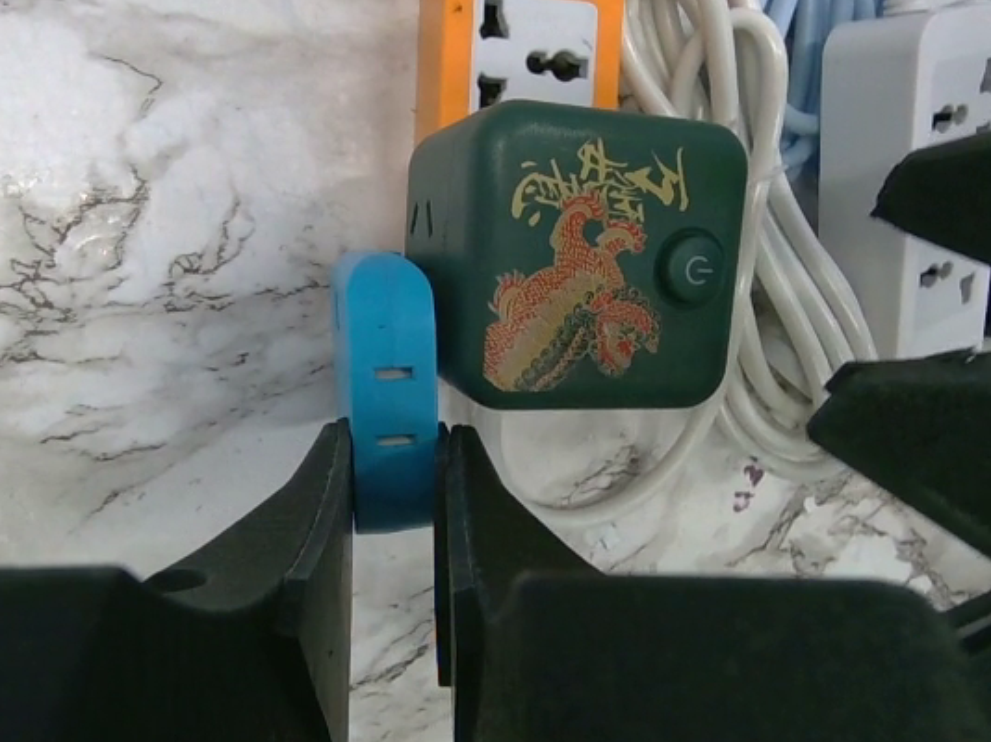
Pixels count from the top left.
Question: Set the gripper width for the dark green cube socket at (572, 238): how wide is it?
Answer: It's about 66 mm across.

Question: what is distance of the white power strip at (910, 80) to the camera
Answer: Looks like 206 mm.

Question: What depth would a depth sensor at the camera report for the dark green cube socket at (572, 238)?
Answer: I'd say 130 mm.

